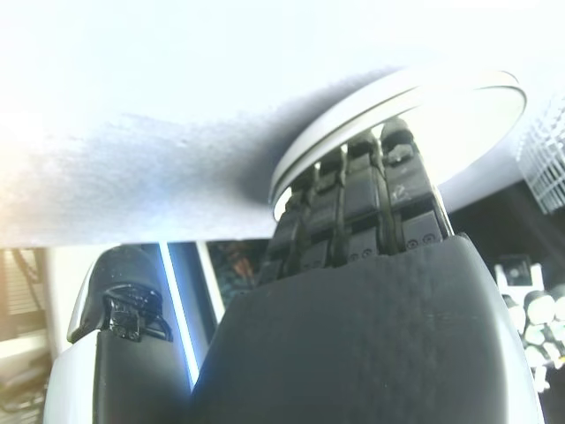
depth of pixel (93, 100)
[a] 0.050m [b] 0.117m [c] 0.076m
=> b
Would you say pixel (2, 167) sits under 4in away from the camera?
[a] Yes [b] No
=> b
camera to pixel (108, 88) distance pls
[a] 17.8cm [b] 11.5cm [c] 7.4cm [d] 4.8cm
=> b
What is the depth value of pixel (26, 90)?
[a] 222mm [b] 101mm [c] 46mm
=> b
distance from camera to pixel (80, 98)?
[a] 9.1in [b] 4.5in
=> b
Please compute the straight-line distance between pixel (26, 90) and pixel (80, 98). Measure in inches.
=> 0.7in.
